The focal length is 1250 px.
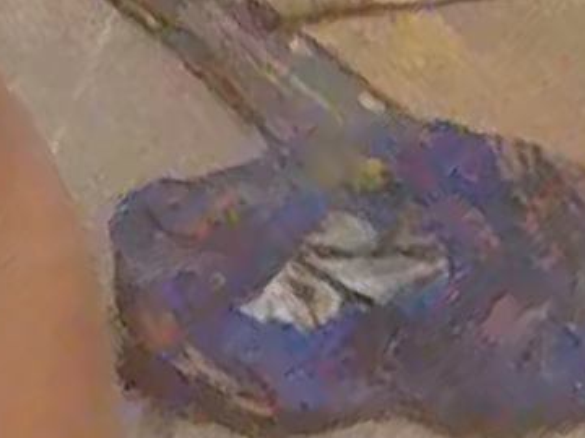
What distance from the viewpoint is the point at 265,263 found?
2.135 ft

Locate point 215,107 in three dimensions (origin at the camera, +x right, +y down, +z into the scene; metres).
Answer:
(-0.049, -0.071, 0.798)

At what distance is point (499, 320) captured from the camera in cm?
63.9

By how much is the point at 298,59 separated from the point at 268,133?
10.4 centimetres

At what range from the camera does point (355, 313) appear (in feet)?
2.079

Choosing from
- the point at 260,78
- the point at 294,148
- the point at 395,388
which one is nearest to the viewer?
the point at 395,388

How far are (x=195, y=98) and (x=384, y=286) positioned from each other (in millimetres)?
231

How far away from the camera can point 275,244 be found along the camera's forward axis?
0.658 metres

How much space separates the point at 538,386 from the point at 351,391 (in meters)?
0.095

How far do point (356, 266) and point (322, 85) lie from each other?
19.3cm

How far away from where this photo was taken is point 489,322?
63.9 cm

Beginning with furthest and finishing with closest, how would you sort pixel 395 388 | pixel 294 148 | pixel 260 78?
pixel 260 78
pixel 294 148
pixel 395 388

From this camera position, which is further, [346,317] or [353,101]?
[353,101]

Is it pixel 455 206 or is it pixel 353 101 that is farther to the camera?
pixel 353 101

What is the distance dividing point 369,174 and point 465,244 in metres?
0.074

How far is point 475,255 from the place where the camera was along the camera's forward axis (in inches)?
25.57

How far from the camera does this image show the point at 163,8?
0.871 m

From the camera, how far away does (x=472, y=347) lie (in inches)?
24.93

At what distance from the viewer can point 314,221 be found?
659mm

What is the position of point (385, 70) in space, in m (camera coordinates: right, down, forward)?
(0.062, -0.098, 0.822)

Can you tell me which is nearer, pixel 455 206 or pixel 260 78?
pixel 455 206

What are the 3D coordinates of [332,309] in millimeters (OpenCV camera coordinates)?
(20, 46, 635)

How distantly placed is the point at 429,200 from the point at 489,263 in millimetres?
50
